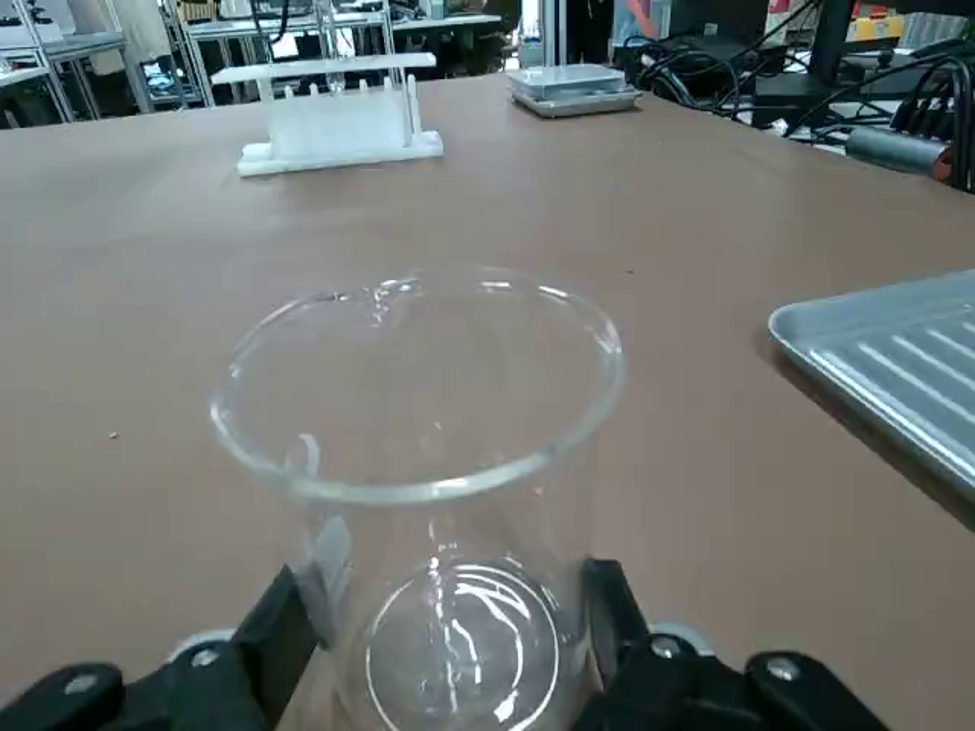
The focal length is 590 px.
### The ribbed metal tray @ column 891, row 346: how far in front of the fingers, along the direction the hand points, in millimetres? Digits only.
130

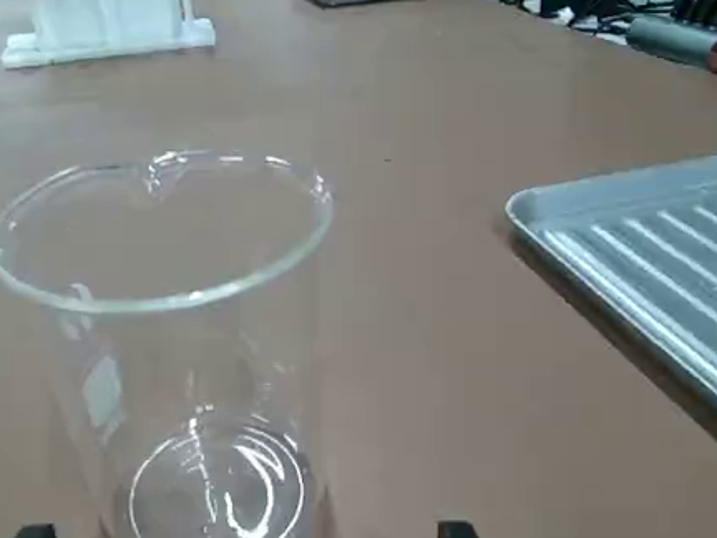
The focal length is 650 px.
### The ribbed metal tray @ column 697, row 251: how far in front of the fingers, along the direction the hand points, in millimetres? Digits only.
150

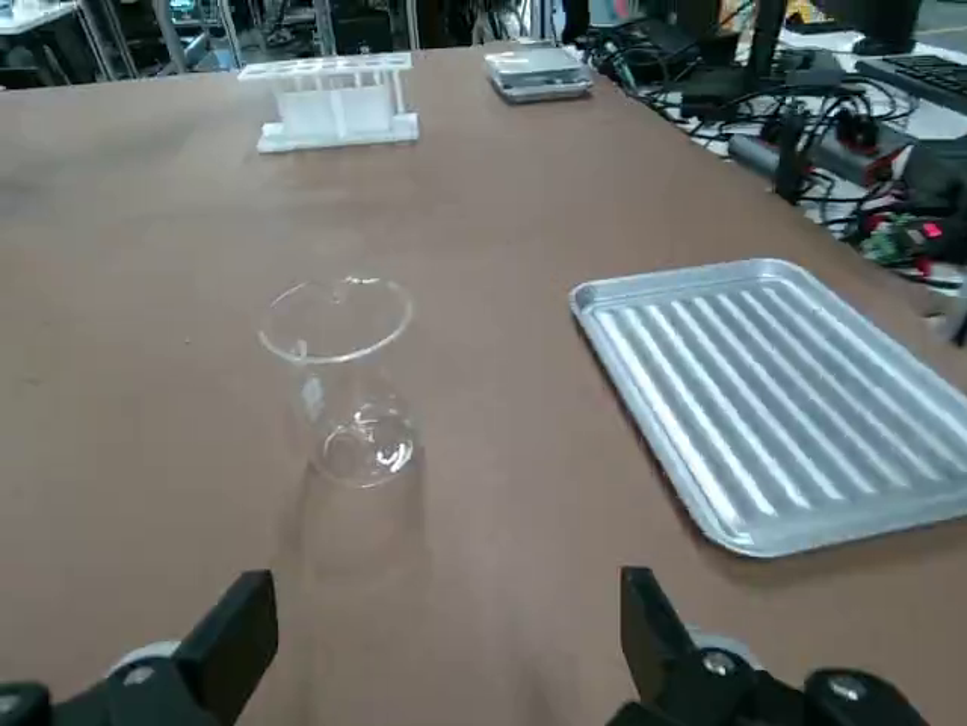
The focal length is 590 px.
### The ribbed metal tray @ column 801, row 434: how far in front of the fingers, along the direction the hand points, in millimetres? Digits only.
199

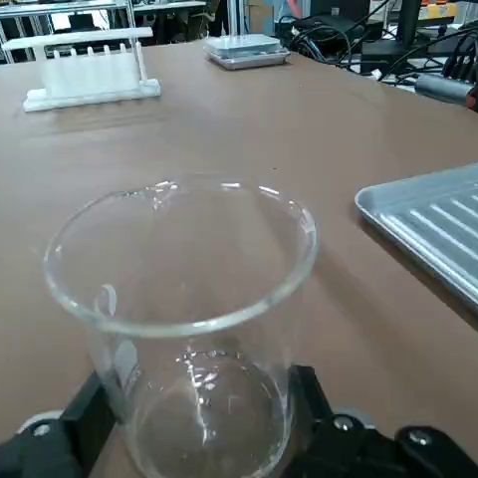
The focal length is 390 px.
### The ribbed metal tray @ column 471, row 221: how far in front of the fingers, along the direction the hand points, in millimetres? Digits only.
132

